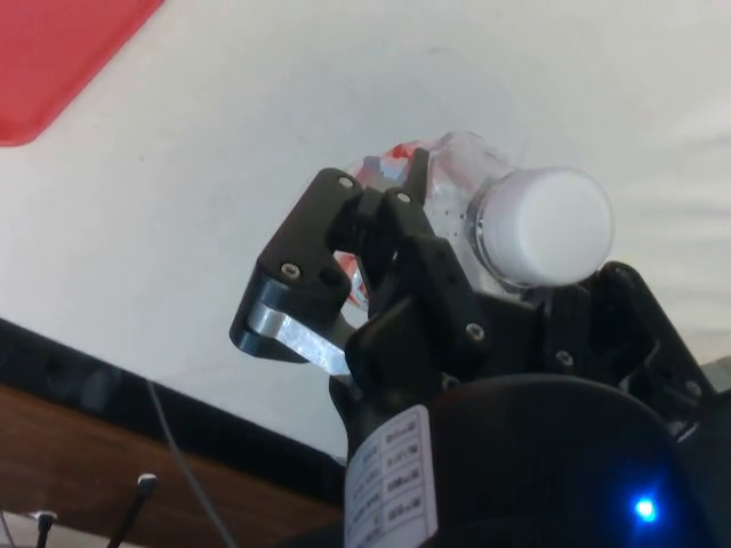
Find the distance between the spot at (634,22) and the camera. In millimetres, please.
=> roughly 512 millimetres
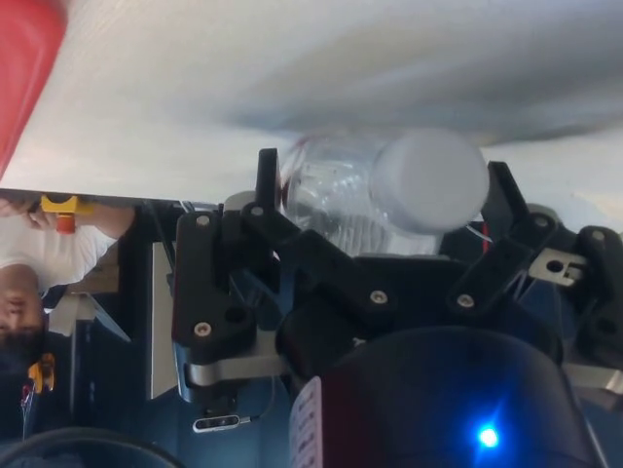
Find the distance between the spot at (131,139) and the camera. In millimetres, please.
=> roughly 275 millimetres
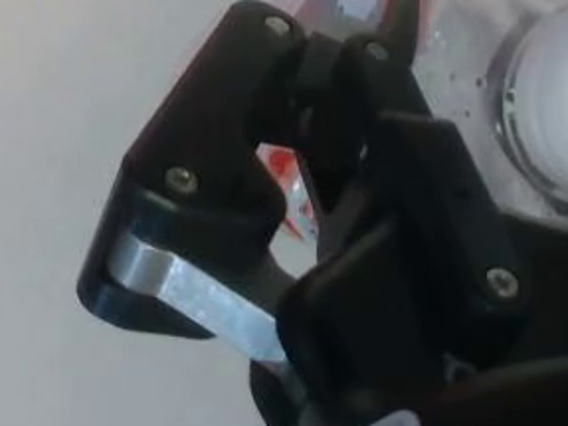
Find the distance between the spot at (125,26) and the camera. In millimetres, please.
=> roughly 563 millimetres
